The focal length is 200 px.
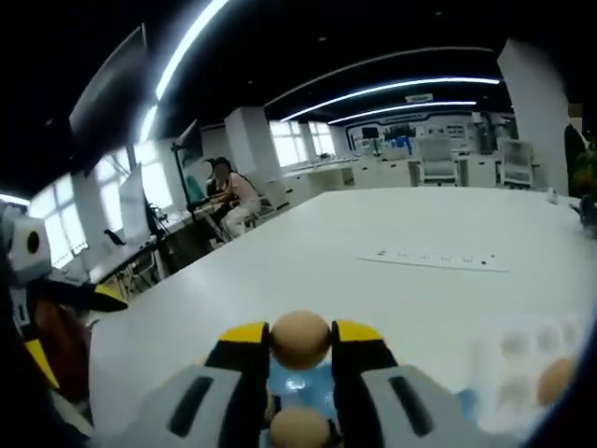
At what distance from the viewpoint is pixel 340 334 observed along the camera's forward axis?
8.5 centimetres

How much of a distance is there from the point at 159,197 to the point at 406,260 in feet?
14.566

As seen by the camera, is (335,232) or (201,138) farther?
(201,138)

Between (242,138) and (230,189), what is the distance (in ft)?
7.250

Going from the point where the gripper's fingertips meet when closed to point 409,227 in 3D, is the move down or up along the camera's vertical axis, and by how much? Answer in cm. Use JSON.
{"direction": "up", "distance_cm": 6.5}

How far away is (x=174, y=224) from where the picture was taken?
5.323 ft

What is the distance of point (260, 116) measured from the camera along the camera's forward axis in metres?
3.931

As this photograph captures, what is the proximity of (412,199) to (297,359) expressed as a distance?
665 mm

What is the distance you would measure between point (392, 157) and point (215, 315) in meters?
2.629

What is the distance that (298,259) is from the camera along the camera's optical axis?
0.410m

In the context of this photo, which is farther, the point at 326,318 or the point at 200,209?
the point at 200,209

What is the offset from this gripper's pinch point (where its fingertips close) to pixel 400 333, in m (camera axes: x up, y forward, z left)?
(-0.060, 0.050, -0.101)

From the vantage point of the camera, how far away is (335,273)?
332mm

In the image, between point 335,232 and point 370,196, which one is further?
point 370,196

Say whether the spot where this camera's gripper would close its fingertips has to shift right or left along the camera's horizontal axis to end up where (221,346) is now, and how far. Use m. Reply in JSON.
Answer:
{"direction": "left", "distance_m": 0.046}

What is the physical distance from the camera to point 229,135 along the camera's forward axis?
3.961m

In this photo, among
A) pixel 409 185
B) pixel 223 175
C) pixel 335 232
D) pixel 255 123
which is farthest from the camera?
pixel 255 123

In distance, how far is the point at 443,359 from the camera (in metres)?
0.123

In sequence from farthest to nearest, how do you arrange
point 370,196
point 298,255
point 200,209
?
1. point 200,209
2. point 370,196
3. point 298,255

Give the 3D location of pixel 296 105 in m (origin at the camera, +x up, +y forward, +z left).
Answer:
(3.453, 4.564, 0.130)

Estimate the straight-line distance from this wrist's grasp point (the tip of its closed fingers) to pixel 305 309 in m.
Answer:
0.146

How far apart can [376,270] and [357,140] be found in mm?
6320

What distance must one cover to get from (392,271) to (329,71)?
13.145ft

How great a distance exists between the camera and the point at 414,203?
0.559m

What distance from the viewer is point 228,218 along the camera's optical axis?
6.631 feet

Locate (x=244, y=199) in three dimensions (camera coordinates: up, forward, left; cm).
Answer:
(37.5, 222.0, 65.9)

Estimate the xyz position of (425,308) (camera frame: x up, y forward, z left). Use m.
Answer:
(-0.097, 0.196, -0.157)
